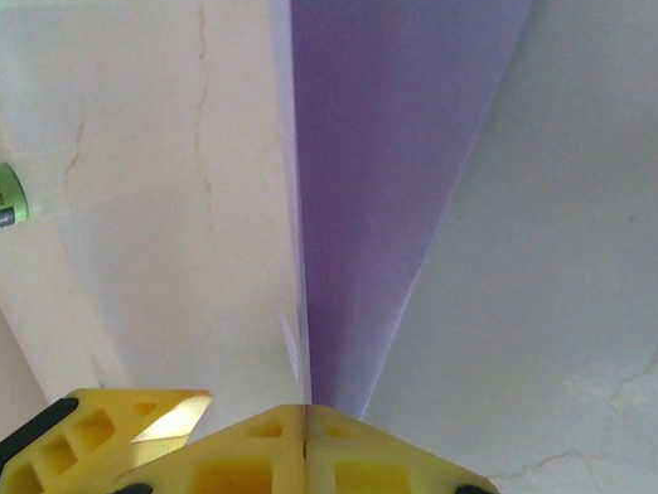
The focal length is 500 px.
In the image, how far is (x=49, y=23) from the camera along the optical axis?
24.9 centimetres

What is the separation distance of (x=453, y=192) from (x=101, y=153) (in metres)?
0.204

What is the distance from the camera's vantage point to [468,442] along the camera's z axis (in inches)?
6.34

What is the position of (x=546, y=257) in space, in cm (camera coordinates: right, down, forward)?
(5.2, 0.3, 12.3)

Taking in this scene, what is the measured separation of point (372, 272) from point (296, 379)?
0.261 feet

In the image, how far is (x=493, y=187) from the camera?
126 millimetres

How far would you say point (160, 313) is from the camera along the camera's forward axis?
282 mm

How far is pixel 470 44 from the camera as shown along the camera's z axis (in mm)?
117

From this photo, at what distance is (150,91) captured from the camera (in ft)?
0.685

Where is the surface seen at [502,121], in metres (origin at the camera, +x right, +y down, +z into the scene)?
(0.040, -0.029, 0.119)

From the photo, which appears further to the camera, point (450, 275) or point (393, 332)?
point (393, 332)

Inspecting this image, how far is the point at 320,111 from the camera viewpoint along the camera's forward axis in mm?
150

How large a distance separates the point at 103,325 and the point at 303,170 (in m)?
0.265

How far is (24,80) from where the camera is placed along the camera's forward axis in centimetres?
29.6

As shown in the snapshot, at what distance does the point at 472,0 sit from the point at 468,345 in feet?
0.300

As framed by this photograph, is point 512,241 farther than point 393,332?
No
